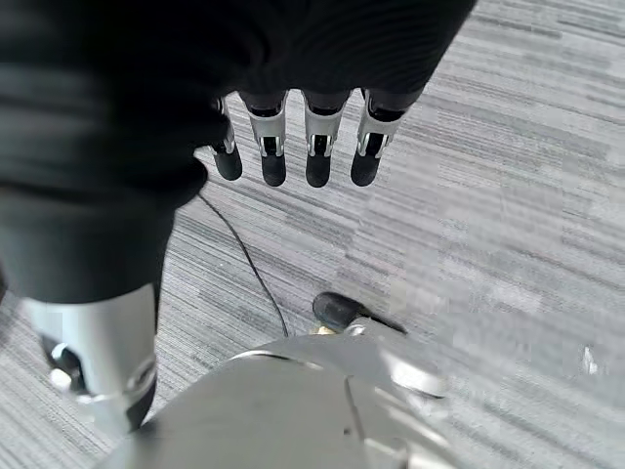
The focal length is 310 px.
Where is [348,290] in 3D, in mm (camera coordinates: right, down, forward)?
(93, 76, 573)

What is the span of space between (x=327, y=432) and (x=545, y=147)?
627 millimetres

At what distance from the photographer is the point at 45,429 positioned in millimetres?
685

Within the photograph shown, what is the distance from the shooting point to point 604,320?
49.6cm

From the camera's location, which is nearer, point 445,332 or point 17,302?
point 445,332

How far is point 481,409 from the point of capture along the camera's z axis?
0.52 metres

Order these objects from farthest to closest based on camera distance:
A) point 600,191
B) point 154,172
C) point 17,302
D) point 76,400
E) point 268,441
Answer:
point 17,302 → point 600,191 → point 268,441 → point 76,400 → point 154,172

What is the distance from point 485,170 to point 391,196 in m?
0.17

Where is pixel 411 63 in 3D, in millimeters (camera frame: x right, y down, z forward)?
(30, -50, 83)

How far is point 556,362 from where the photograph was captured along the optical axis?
0.51 m

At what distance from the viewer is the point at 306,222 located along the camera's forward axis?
1.979ft

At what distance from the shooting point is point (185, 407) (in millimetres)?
128

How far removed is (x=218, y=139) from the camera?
74 mm

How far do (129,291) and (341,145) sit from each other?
1.935ft

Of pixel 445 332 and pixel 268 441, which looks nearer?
pixel 268 441

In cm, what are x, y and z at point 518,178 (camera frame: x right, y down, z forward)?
(38.2, -12.4, 53.7)

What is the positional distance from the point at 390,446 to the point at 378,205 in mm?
481

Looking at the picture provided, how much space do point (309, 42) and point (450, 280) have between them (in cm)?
55.4

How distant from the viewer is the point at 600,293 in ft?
1.64

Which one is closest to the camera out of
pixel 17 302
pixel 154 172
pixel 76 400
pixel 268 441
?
pixel 154 172

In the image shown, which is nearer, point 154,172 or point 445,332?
point 154,172

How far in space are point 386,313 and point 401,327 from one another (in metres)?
0.04

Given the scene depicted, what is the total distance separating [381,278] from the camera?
0.56 metres
